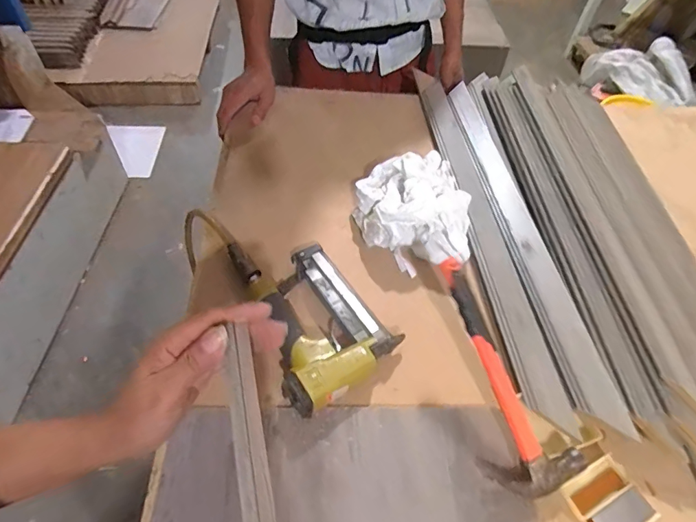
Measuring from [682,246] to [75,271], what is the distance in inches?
61.43

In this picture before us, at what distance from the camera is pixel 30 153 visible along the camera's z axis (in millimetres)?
1328

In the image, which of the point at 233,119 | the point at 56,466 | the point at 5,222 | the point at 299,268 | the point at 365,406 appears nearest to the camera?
the point at 56,466

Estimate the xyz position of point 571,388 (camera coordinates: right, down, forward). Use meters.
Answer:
(0.249, 0.142, 0.494)

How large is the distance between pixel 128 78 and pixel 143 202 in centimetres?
62.4

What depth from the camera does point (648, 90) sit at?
2.03 m

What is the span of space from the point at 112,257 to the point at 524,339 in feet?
4.64

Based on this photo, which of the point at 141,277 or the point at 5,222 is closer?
the point at 5,222

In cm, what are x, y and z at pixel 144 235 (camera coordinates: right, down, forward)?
(-73.3, -9.3, 159.7)

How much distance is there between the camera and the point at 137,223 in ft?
5.29

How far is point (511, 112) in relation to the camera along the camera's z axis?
2.540 feet

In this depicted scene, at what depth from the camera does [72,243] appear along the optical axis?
55.22 inches

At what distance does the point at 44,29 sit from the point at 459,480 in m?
2.24

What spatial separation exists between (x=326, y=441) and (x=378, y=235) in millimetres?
267

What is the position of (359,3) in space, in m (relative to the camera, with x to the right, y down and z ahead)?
(0.021, -0.470, 0.807)

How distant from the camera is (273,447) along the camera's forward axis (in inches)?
18.06

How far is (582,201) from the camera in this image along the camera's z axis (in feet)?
2.15

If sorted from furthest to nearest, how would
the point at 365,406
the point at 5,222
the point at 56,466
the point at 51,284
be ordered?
the point at 51,284 → the point at 5,222 → the point at 365,406 → the point at 56,466

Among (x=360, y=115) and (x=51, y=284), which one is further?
(x=51, y=284)

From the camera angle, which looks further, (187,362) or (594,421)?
(594,421)

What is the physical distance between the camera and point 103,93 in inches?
74.63

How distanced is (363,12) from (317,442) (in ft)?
2.43

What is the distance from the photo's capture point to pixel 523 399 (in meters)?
0.50
